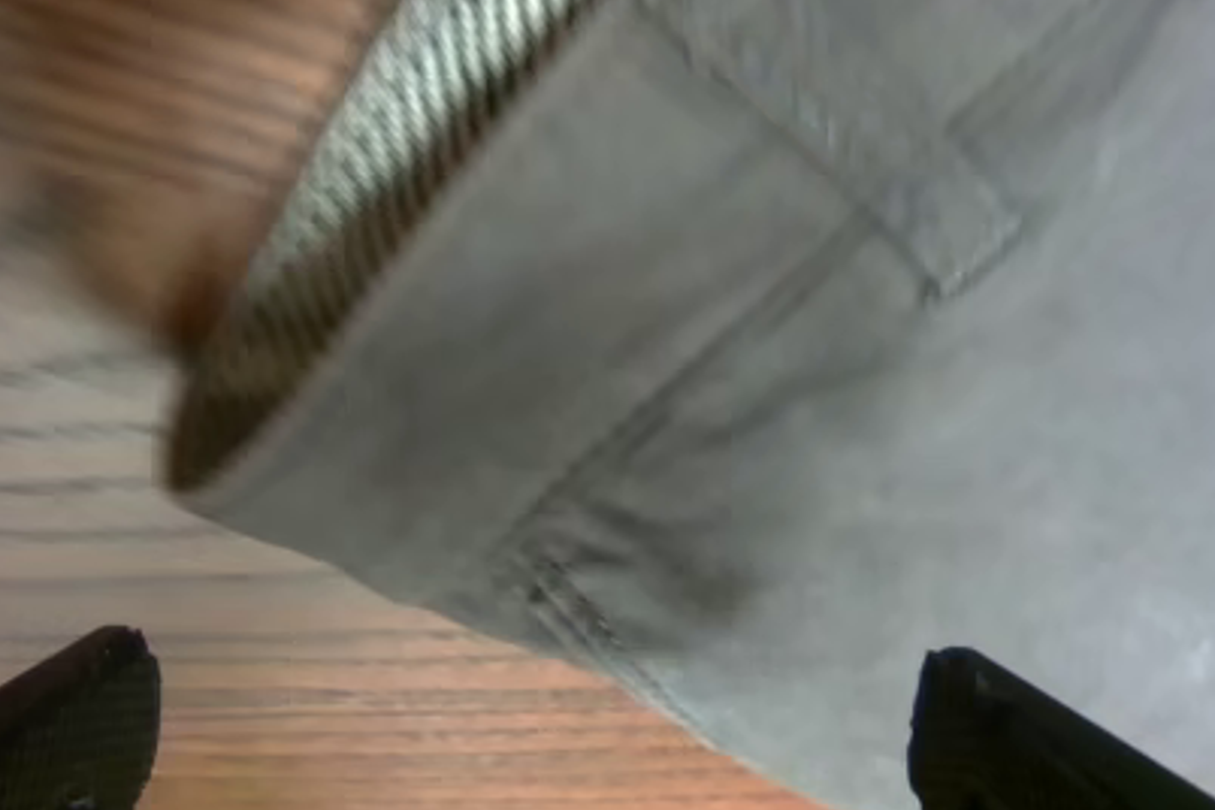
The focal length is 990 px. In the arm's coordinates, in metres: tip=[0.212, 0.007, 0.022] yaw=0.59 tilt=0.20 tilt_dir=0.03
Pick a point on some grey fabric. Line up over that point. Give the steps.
Grey fabric: at (932, 321)
Where the gripper would land: (486, 454)
Gap right in the image ≈ 0.058 m
Gap up in the image ≈ 0.014 m
Image right, in the arm's axes = (cos(yaw), sin(yaw)) = (cos(0.59), sin(0.59)) = (0.831, 0.556)
Image up, in the arm's axes = (-sin(yaw), cos(yaw)) = (-0.556, 0.831)
Move = gap right · image right + gap up · image up = 0.058 · (0.831, 0.556) + 0.014 · (-0.556, 0.831) = (0.040, 0.044) m
Target = tip + move = (0.212, 0.007) + (0.040, 0.044) = (0.252, 0.051) m
Distance to move = √(0.040² + 0.044²) = 0.059 m
Lined up before the move (within 0.02 m)? 0.059 ≥ 0.02, so no
